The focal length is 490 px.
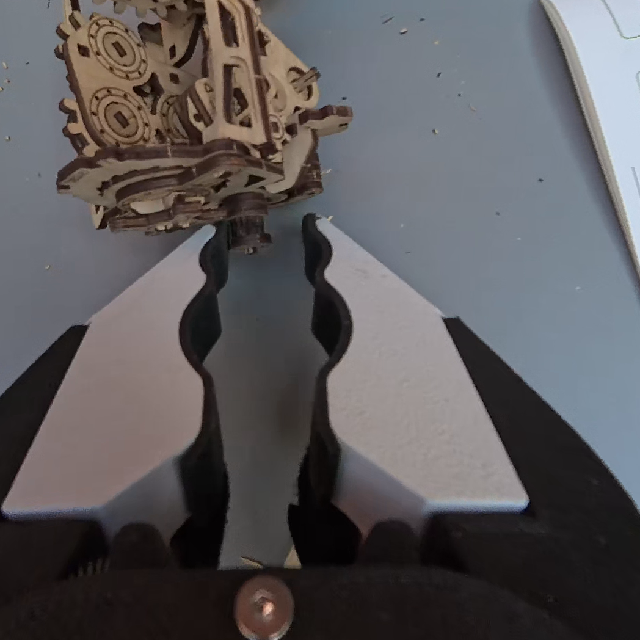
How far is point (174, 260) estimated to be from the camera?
109 millimetres

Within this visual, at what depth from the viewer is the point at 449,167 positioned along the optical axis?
15.8 cm

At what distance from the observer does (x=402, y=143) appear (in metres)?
0.161

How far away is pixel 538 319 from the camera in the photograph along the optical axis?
0.486 feet

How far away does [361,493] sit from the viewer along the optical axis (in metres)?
0.074

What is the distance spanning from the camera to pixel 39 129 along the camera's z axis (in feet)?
0.599

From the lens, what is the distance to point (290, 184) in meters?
0.120

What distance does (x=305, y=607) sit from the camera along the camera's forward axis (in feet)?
0.178
